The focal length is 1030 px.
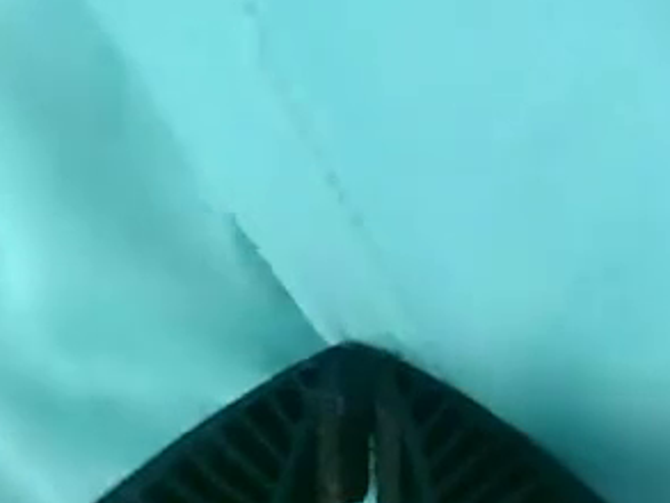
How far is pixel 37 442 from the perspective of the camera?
0.143 metres

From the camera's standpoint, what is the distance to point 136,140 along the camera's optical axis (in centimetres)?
12.0

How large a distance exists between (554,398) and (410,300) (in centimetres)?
1.9

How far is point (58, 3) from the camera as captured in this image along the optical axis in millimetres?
114

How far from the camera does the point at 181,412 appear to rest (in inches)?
5.32

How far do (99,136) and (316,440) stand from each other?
4.3 centimetres

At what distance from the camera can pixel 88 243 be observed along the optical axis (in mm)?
129

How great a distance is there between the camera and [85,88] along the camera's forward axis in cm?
11.8

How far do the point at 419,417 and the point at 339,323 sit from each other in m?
0.016

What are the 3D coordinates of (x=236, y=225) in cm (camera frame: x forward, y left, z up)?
(12.2, 1.1, 0.3)

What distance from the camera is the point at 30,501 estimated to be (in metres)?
0.146

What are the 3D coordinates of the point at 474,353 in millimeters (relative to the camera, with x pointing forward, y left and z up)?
(116, -16, -12)

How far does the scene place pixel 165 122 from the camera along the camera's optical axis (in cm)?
11.8

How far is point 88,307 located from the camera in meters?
0.133

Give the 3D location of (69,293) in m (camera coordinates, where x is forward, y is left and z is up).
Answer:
(0.133, 0.033, -0.005)
